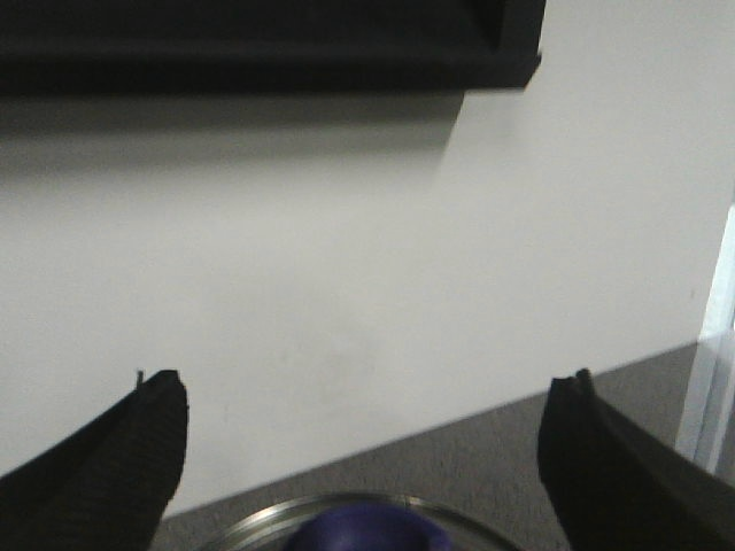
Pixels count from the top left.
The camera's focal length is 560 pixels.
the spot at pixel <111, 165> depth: 34.1 centimetres.
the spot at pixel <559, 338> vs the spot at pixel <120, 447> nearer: The spot at pixel <120, 447>.
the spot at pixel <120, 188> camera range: 34.7 centimetres.
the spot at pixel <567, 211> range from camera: 53.0 centimetres.
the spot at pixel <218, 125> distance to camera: 36.4 centimetres.
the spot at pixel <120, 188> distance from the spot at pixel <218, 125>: 7.2 centimetres.
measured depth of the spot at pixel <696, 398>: 57.4 centimetres.
